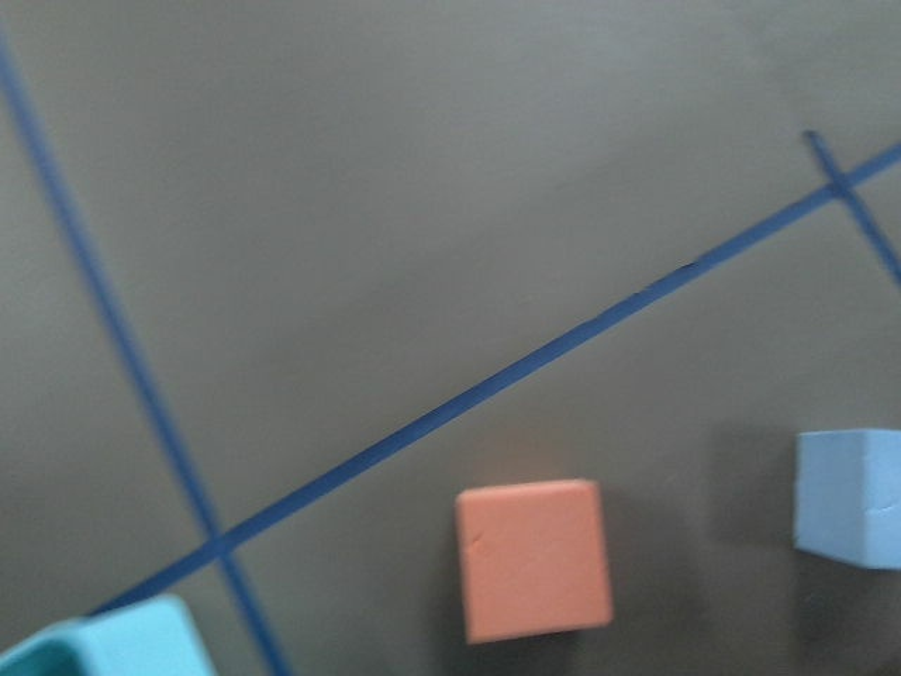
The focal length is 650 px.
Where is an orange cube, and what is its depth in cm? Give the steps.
Location: (532, 552)
Edge pixels: (524, 484), (541, 633)
Size in the image = sqrt((541 - 524)^2 + (633 - 484)^2) = 150 px
Real size: about 6.4 cm
Depth = focal length * real size / size in the image = 650 * 6.4 / 150 = 27.7 cm
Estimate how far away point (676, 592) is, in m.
0.344
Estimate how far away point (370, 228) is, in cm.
37.5
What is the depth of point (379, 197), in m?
0.378
